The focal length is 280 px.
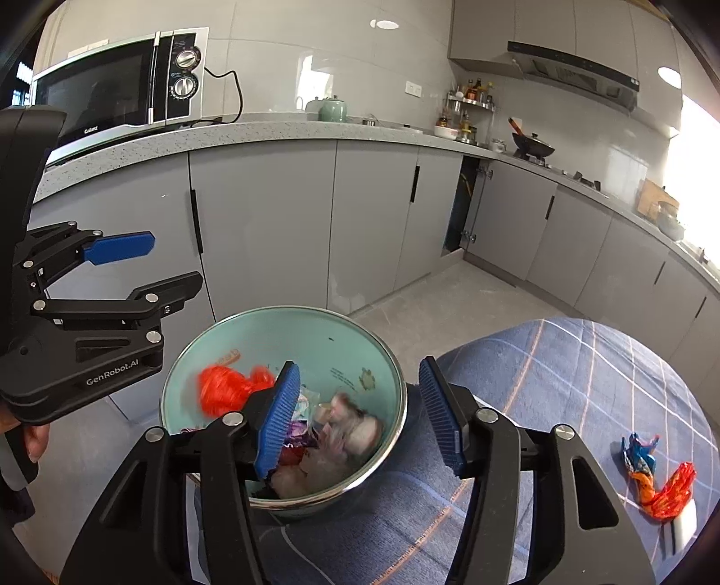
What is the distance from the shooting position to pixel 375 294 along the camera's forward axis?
46.45 inches

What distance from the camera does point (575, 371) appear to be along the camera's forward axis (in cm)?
23.2

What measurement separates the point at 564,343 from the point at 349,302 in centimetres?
85.8

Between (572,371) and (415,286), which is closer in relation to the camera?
(572,371)

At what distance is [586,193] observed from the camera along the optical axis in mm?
1050

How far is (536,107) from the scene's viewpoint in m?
1.39

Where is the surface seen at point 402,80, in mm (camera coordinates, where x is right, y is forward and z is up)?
(282, 1322, 1318)

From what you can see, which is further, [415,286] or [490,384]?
[415,286]

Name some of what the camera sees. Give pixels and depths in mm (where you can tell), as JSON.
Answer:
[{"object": "grey counter", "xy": [269, 131], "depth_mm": 496}, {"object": "orange plastic bag", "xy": [224, 386], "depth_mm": 237}, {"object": "microwave", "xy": [117, 85]}, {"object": "blue checked cloth", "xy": [562, 383], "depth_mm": 219}, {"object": "teal metal-rimmed bin", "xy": [314, 333], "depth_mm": 319}]

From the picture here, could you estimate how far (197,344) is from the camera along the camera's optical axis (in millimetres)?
247

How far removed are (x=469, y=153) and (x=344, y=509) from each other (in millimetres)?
1404

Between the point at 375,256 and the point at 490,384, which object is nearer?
the point at 490,384

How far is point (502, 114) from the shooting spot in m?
1.60

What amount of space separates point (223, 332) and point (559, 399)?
354 mm

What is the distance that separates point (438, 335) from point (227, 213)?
3.138 feet

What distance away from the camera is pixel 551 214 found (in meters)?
1.26

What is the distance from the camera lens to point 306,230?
2.445 ft

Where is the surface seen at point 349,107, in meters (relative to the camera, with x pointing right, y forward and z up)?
(-0.038, 1.216, 0.980)
